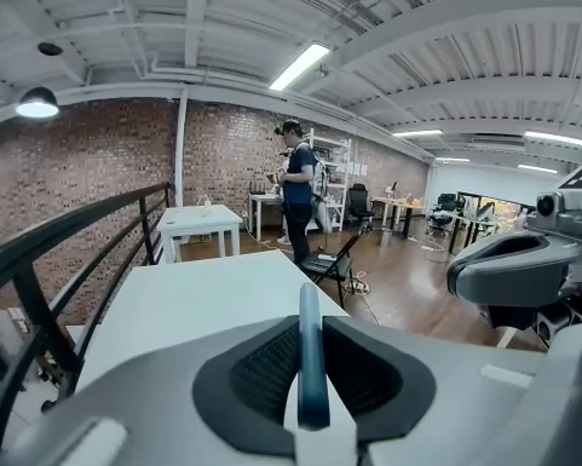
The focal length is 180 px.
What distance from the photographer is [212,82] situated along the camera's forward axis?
2.262 meters

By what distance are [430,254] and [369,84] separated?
3319 mm

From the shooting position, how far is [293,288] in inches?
21.40

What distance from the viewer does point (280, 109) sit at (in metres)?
3.117

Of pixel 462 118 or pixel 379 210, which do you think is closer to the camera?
pixel 462 118

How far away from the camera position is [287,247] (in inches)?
113.22

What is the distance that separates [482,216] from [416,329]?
2678 millimetres

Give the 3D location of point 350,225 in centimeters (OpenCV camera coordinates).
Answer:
(148.4, -18.2, 441.7)

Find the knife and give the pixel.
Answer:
(309, 352)

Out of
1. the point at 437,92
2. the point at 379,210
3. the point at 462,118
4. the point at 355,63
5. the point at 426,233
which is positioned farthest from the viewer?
the point at 379,210

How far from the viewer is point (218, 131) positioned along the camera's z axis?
279.0cm

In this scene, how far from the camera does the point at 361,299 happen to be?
166.7cm

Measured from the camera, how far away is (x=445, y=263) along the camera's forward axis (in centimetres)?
241.0

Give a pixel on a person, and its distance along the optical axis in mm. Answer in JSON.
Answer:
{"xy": [297, 189], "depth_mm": 1689}

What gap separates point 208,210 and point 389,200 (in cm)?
407.9

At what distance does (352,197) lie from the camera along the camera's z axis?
4206mm

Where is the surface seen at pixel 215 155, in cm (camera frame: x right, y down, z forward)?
(-128.9, -130.0, 288.9)

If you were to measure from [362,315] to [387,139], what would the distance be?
5244mm

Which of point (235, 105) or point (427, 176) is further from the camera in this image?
point (427, 176)
